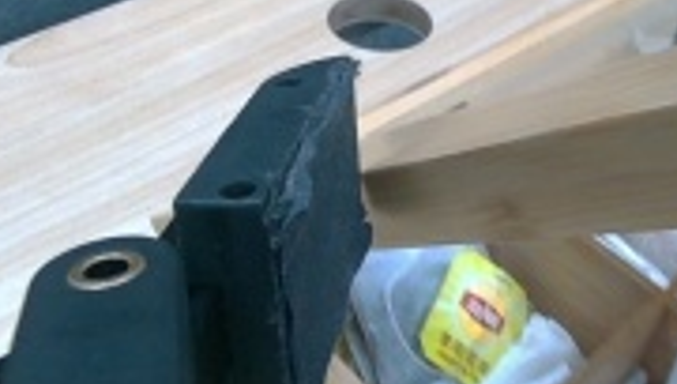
At what distance from the camera does the surface at (80, 141) appear?
(A) 330 millimetres (B) 68 millimetres (C) 150 millimetres (D) 726 millimetres
(A)
Find the depth of the surface at (174, 250).
(A) 122 millimetres (B) 278 millimetres (C) 81 millimetres (D) 184 millimetres
(C)
How far is the surface at (411, 80) from me, looking through this camera?
(A) 593 millimetres (B) 980 millimetres (C) 218 millimetres (D) 359 millimetres
(D)
Estimate, in the real 3D scene, the distance from the surface at (558, 295) to the surface at (569, 35).
(A) 283 millimetres (B) 159 millimetres (C) 90 millimetres (D) 51 millimetres
(C)
